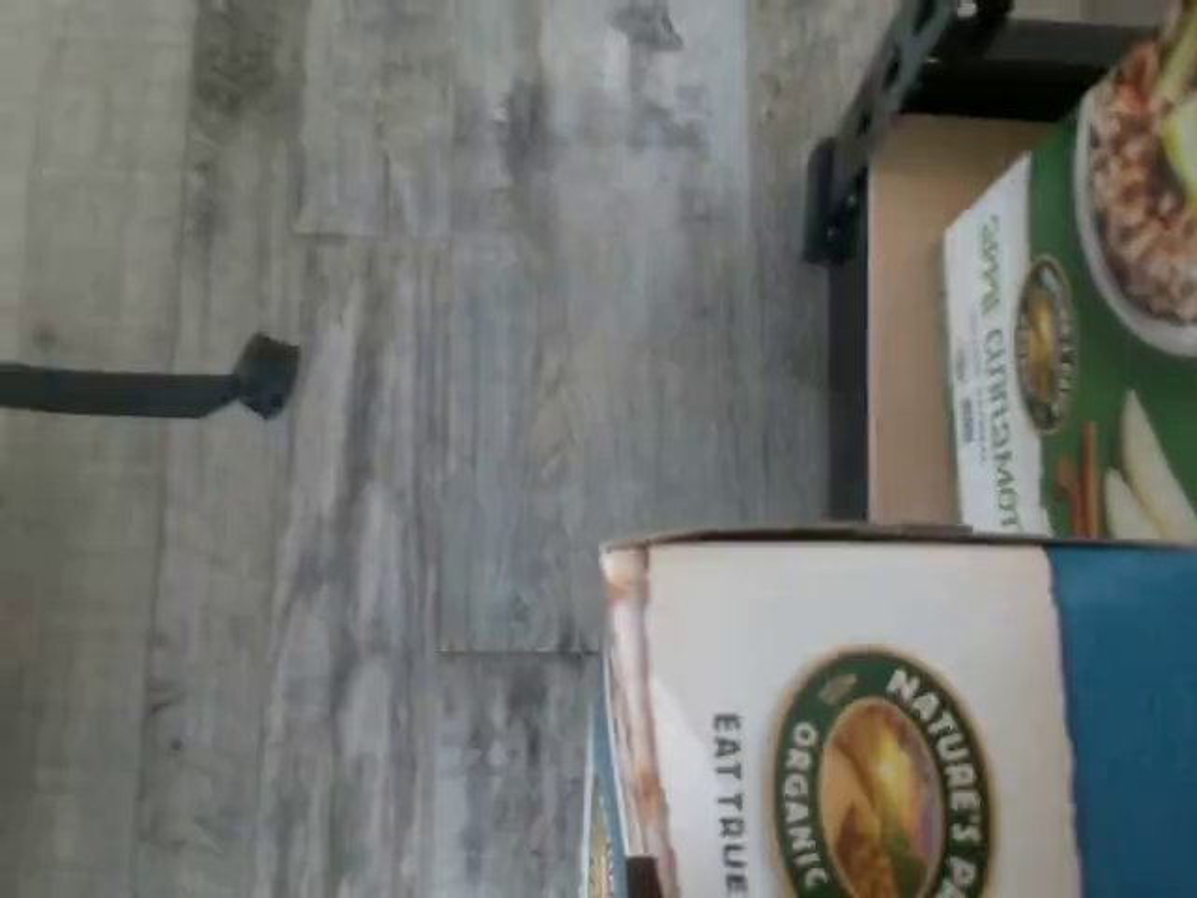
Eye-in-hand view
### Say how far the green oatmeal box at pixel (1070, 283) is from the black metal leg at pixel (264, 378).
Approximately 12.7 inches.

